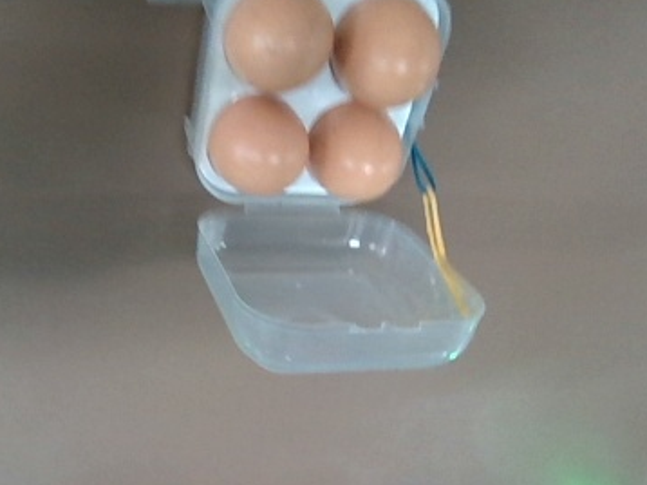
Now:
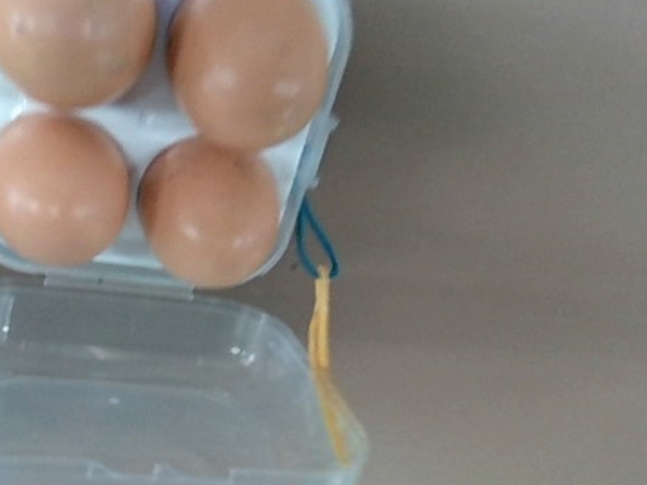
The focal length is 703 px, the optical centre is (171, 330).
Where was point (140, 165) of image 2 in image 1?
[308, 124]
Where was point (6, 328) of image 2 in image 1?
[222, 242]
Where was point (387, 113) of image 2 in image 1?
[458, 70]
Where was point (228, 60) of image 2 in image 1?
[382, 53]
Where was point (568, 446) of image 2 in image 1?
[587, 307]
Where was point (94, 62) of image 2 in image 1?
[302, 62]
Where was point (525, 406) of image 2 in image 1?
[555, 278]
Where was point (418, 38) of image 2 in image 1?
[480, 17]
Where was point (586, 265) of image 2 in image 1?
[597, 166]
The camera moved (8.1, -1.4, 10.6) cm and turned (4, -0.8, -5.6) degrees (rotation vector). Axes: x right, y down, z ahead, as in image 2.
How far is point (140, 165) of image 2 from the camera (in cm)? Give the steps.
Match in image 1: (308, 124)
Lens distortion: small
With the camera's turn undone = (308, 124) rotated by (-4, 0.8, 5.6) degrees = (333, 190)
Parallax in x = 333 - 140 = 193 px
Pixels from centre = 333 - 171 = 162 px
Depth = (focal length * move right - pixels from centre * move ahead) / parallax = (703 * 8.1 - 162 * 10.6) / 193 = (5694.3 - 1717.2) / 193 = 3977.1 / 193 = 20.6 cm
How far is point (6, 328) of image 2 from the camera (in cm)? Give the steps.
Match in image 1: (222, 242)
Lens distortion: small
With the camera's turn undone = (222, 242) rotated by (-4, 0.8, 5.6) degrees = (237, 297)
Parallax in x = 237 - 6 = 231 px
Pixels from centre = 237 - 171 = 66 px
Depth = (focal length * move right - pixels from centre * move ahead) / parallax = (703 * 8.1 - 66 * 10.6) / 231 = (5694.3 - 699.6) / 231 = 4994.7 / 231 = 21.6 cm
